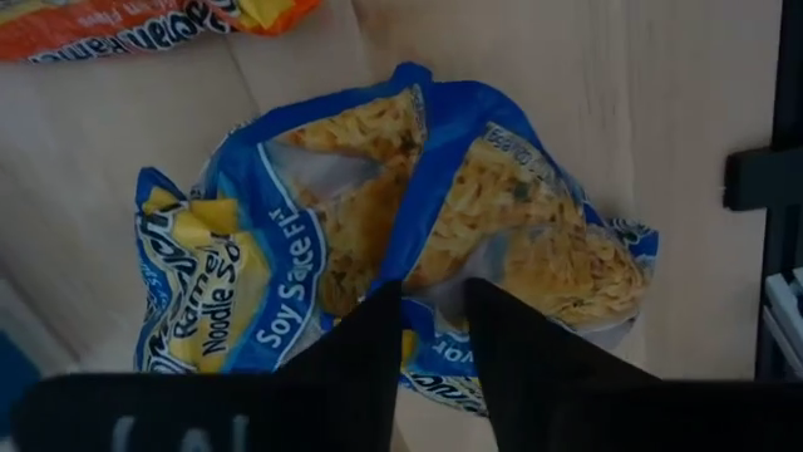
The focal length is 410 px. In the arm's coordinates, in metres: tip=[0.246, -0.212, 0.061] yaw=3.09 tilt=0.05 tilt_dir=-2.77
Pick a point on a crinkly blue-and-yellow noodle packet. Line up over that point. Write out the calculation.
Crinkly blue-and-yellow noodle packet: at (375, 239)
Where the gripper would land: (442, 300)
Offset right in the picture ≈ -0.018 m
Offset up in the picture ≈ 0.011 m
Picture right, in the arm's axes = (cos(yaw), sin(yaw)) = (cos(3.09), sin(3.09)) = (-0.999, 0.052)
Picture up, in the arm's axes = (-sin(yaw), cos(yaw)) = (-0.052, -0.999)
Move = offset right · picture right + offset up · picture up = -0.018 · (-0.999, 0.052) + 0.011 · (-0.052, -0.999) = (0.017, -0.012) m
Goal = tip + move = (0.246, -0.212) + (0.017, -0.012) = (0.263, -0.224) m
Distance to move = √(0.017² + (-0.012)²) = 0.021 m
Lined up to begin with (within 0.02 m)? 0.021 ≥ 0.02, so no
